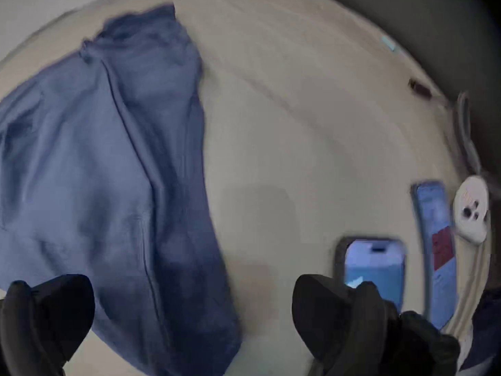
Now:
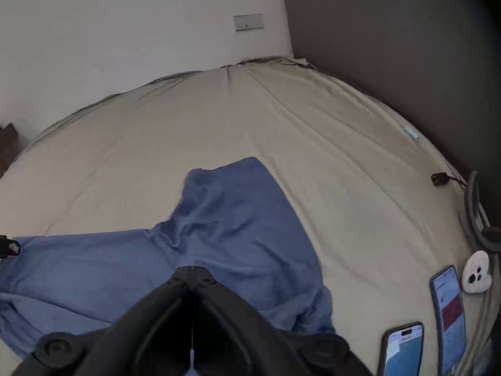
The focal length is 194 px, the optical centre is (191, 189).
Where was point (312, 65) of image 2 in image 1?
out of view
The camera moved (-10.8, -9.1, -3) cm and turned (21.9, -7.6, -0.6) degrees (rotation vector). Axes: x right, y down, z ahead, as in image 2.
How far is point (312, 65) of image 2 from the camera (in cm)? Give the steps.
In image 1: out of view, so can't triangulate
Estimated depth ≈ 72.2 cm
